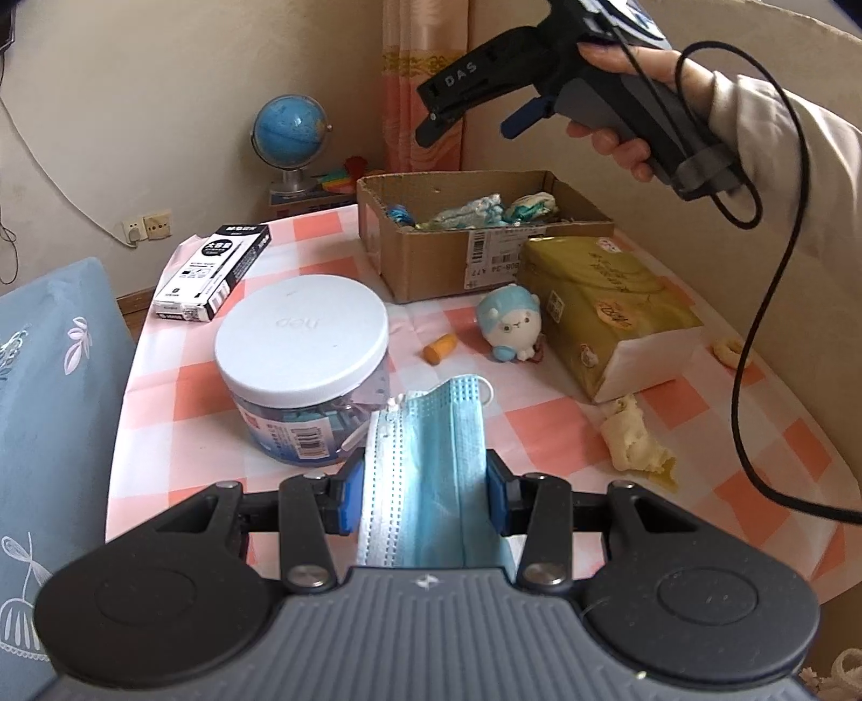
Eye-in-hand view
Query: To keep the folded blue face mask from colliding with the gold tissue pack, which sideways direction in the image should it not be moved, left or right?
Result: right
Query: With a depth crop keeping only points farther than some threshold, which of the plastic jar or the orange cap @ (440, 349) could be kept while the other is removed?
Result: the orange cap
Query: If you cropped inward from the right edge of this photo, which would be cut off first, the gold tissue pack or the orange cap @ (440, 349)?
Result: the gold tissue pack
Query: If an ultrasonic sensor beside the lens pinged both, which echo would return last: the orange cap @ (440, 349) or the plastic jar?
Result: the orange cap
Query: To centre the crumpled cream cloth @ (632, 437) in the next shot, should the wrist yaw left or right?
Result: right
